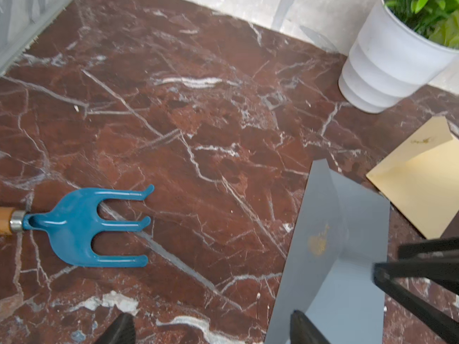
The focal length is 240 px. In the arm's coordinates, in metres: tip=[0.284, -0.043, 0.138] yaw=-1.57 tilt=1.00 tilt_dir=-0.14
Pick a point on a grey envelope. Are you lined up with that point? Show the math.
Grey envelope: pixel (339, 240)
Going straight down, the gripper lands at: (181, 330)
Gap right in the image ≈ 0.175 m
Gap up in the image ≈ 0.085 m
Image right, in the arm's axes = (cos(yaw), sin(yaw)) = (cos(-1.57), sin(-1.57)) = (0.001, -1.000)
Image up, in the arm's axes = (-sin(yaw), cos(yaw)) = (1.000, 0.001)
Move = gap right × image right + gap up × image up = 0.175 × (0.001, -1.000) + 0.085 × (1.000, 0.001) = (0.085, -0.175) m
Target = tip + move = (0.284, -0.043) + (0.085, -0.175) = (0.369, -0.218) m
Distance to move = √(0.085² + (-0.175)²) = 0.195 m
Lined up (within 0.02 m)? 0.195 ≥ 0.02, so no
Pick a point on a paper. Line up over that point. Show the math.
Paper: pixel (431, 172)
Going straight down, the gripper lands at: (181, 330)
Gap right in the image ≈ 0.355 m
Gap up in the image ≈ 0.191 m
Image right, in the arm's axes = (cos(yaw), sin(yaw)) = (cos(-1.57), sin(-1.57)) = (0.001, -1.000)
Image up, in the arm's axes = (-sin(yaw), cos(yaw)) = (1.000, 0.001)
Move = gap right × image right + gap up × image up = 0.355 × (0.001, -1.000) + 0.191 × (1.000, 0.001) = (0.191, -0.355) m
Target = tip + move = (0.284, -0.043) + (0.191, -0.355) = (0.475, -0.398) m
Distance to move = √(0.191² + (-0.355)²) = 0.403 m
Lined up already (within 0.02 m)? 0.403 ≥ 0.02, so no
